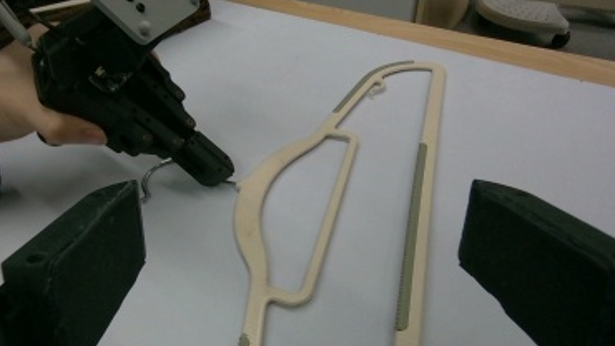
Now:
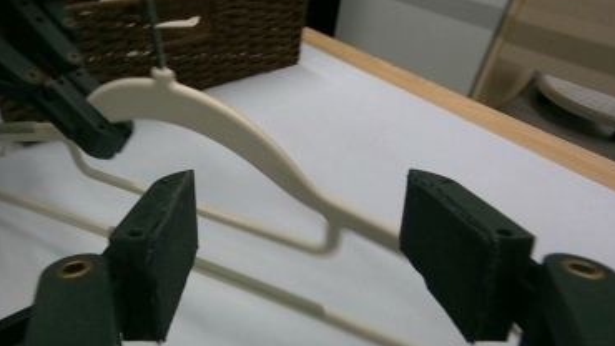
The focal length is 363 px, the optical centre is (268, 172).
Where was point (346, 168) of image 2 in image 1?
[261, 101]
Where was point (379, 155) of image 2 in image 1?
[294, 83]
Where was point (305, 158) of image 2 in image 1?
[219, 101]
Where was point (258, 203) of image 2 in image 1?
hidden
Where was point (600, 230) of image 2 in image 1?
[507, 103]
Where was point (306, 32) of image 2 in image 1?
out of view
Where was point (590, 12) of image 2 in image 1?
out of view
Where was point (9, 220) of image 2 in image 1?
out of view
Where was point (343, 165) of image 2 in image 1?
[258, 99]
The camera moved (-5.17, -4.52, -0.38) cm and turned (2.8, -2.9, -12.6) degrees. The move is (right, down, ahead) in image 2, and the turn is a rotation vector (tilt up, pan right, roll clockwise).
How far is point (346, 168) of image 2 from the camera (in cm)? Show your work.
Match in image 1: (261, 101)
Lens distortion: small
Without the rotation = (261, 101) rotated by (-2.8, 2.9, 12.6) degrees = (293, 121)
Parallax in x = 293 − 346 = -53 px
Pixels from centre = 293 − 268 = 25 px
Depth = (focal length × move right − pixels from centre × move ahead) / parallax = (363 × (-5.17) − 25 × (-0.38)) / (-53) = (-1876.71 − (-9.5)) / (-53) = -1867.21 / (-53) = 35.2 cm
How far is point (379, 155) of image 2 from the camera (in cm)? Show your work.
Match in image 1: (294, 83)
Lens distortion: small
Without the rotation = (294, 83) rotated by (-2.8, 2.9, 12.6) degrees = (329, 111)
Parallax in x = 329 − 379 = -50 px
Pixels from centre = 329 − 268 = 61 px
Depth = (focal length × move right − pixels from centre × move ahead) / parallax = (363 × (-5.17) − 61 × (-0.38)) / (-50) = (-1876.71 − (-23.18)) / (-50) = -1853.53 / (-50) = 37.1 cm
